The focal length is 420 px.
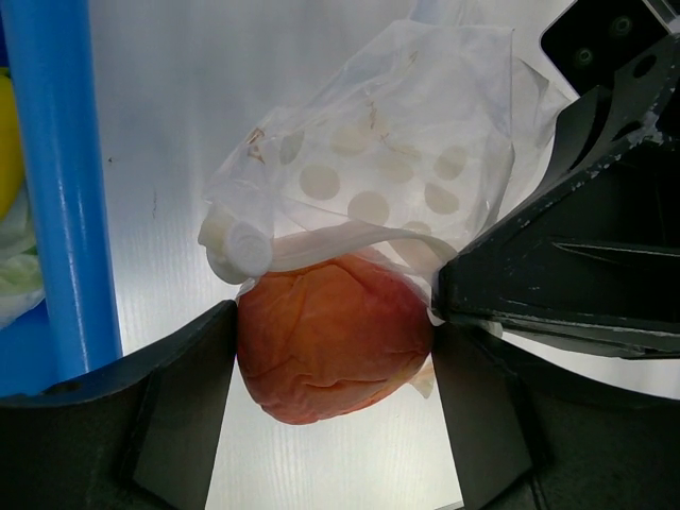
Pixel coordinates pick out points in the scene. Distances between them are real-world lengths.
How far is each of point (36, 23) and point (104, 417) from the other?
0.315 feet

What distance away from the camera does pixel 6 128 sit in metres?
0.121

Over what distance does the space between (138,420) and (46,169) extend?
0.249 ft

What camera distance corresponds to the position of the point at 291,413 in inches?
5.09

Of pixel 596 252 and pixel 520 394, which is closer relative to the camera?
pixel 520 394

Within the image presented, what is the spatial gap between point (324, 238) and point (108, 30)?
16.8cm

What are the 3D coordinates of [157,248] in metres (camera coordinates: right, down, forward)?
(-0.107, -0.006, 0.241)

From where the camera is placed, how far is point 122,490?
0.229 feet

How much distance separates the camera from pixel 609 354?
14.1cm

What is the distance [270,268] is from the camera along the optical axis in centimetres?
12.6

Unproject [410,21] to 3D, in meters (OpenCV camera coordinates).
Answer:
(0.040, -0.138, 0.239)

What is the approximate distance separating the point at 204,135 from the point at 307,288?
145 millimetres

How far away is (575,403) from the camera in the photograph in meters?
0.061

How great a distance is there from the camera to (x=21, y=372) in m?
0.217

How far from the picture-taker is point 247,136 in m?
0.236

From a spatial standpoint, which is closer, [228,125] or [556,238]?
[556,238]

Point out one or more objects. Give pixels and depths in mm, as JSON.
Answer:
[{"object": "white table", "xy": [181, 128], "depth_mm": 226}, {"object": "blue bin", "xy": [58, 181], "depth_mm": 110}]

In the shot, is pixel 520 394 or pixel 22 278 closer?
pixel 520 394
